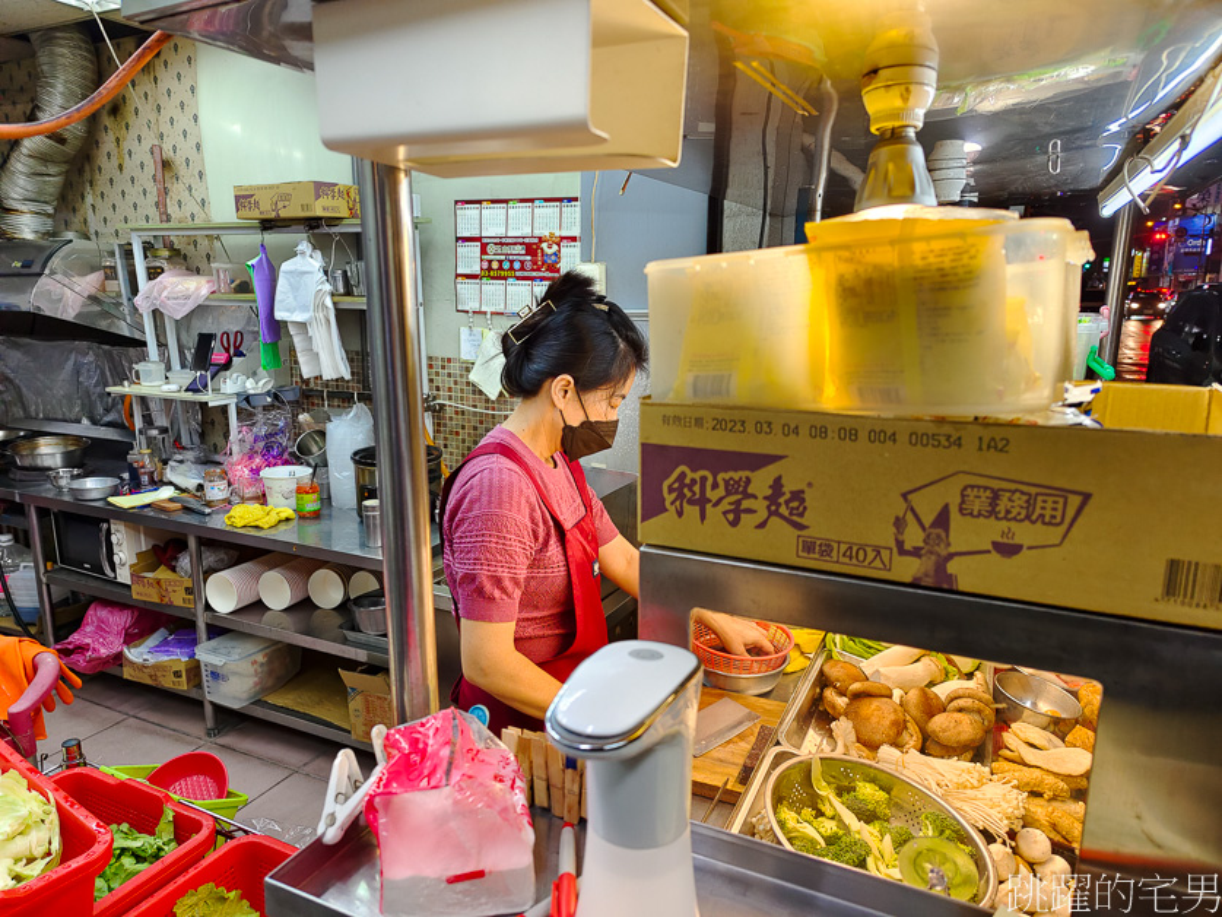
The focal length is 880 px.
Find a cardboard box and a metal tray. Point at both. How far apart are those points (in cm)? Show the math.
Cardboard box: at (297, 200), depth ≈ 212.7 cm
Metal tray: at (818, 717), depth ≈ 112.4 cm
Difference in the image plane ≈ 140.0 cm
Depth difference = 212.7 − 112.4 = 100.3 cm
Straight-line distance = √(difference in the image plane² + depth difference²) = √(140.0² + 100.3²) = 172.2 cm
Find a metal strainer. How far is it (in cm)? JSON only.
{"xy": [900, 808], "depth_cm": 89.5}
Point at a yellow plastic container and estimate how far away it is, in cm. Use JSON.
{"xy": [878, 316], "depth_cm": 59.1}
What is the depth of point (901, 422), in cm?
59.7
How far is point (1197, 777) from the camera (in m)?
0.565
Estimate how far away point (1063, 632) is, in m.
0.579
